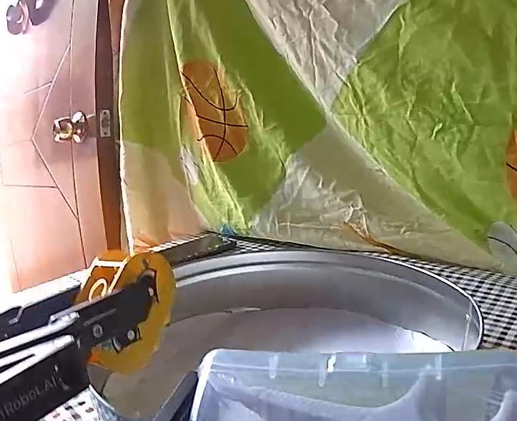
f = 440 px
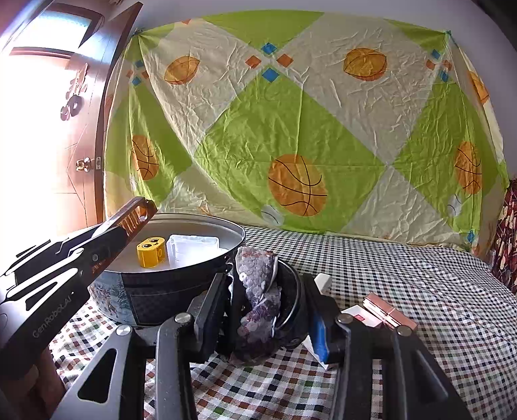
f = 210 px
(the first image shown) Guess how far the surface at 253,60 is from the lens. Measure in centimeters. 64.0
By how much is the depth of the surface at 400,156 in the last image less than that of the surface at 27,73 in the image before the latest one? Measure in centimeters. 60.2
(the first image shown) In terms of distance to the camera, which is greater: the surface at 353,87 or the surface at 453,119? surface at 353,87
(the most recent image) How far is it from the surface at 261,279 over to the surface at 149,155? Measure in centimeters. 67.7
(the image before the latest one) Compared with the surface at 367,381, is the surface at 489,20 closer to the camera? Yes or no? no
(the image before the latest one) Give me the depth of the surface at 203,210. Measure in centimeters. 75.9
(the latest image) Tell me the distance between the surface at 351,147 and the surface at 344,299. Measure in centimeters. 37.6
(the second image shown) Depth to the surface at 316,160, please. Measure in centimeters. 49.6
